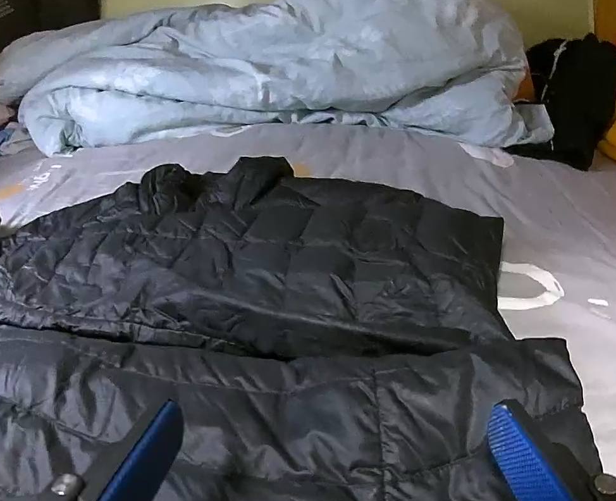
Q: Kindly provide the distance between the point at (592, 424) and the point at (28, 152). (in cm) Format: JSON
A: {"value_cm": 110.2}
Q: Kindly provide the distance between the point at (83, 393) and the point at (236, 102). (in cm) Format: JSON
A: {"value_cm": 58.4}
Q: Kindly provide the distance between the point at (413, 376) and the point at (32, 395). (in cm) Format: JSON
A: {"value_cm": 19.0}
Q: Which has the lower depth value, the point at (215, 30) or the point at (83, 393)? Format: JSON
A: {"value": "point at (83, 393)"}
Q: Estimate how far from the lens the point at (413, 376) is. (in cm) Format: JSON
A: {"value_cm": 15.2}
